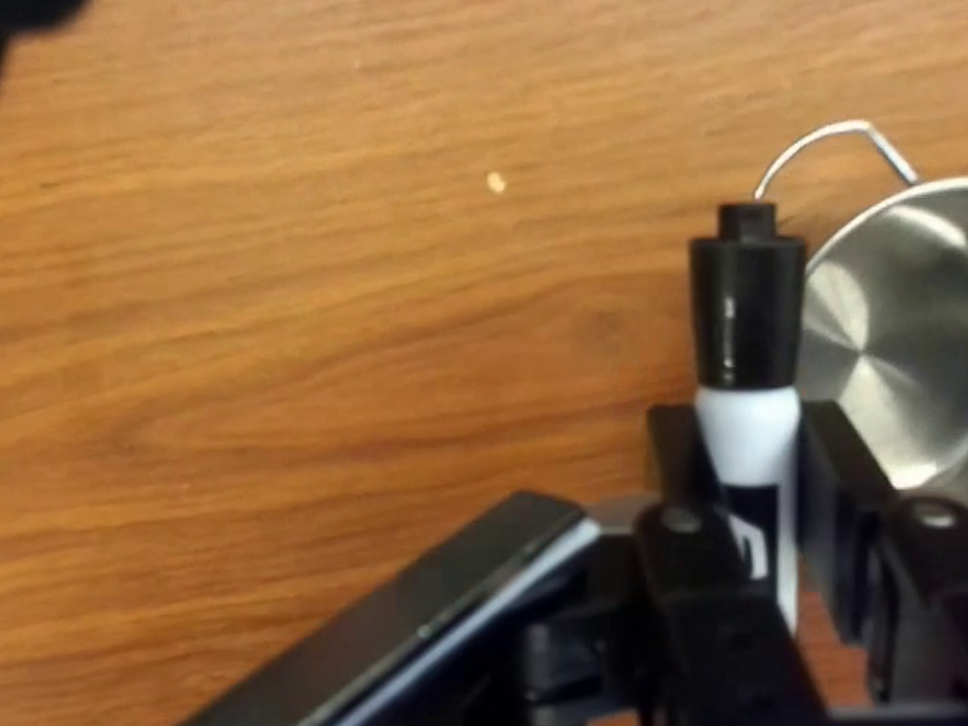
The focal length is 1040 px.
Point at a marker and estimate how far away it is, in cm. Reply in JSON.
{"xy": [752, 258], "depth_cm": 15.2}
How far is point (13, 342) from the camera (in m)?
0.278
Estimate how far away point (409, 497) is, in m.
0.294
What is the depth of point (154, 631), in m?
0.293
